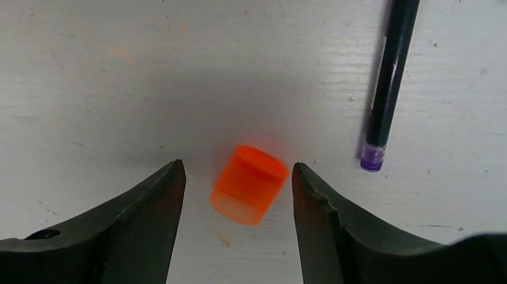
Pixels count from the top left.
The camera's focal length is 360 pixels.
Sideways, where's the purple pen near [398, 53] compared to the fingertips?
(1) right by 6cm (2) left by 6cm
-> 1
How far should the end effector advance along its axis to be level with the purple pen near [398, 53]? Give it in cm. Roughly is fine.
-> 3cm.
